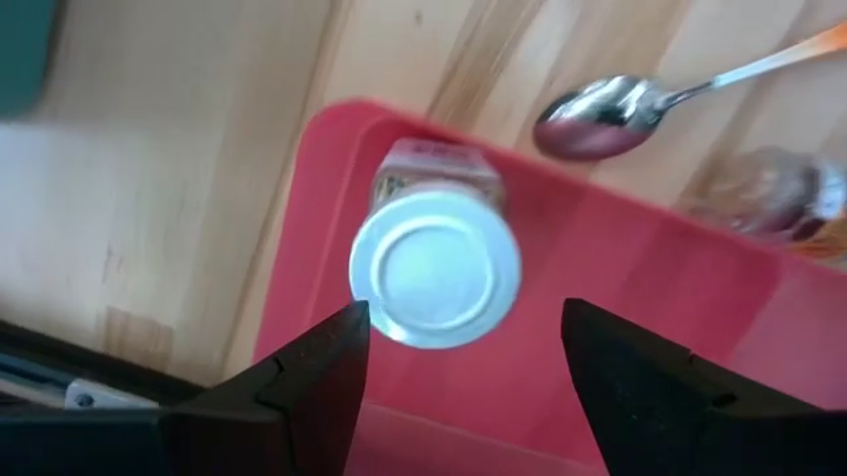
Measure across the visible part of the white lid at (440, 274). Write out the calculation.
Physical size ≈ 4.3 cm
Edges: (388, 202), (483, 334)
Size in pixels = sqrt((483 - 388)^2 + (334 - 202)^2) = 163 px
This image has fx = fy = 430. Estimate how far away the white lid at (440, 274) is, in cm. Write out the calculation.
Depth = focal length * physical size / size in pixels = 430 * 4.3 / 163 = 11.3 cm
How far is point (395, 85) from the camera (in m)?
0.197
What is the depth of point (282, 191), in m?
0.216
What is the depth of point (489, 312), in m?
0.113
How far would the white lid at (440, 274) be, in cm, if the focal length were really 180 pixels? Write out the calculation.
Depth = focal length * physical size / size in pixels = 180 * 4.3 / 163 = 4.7 cm
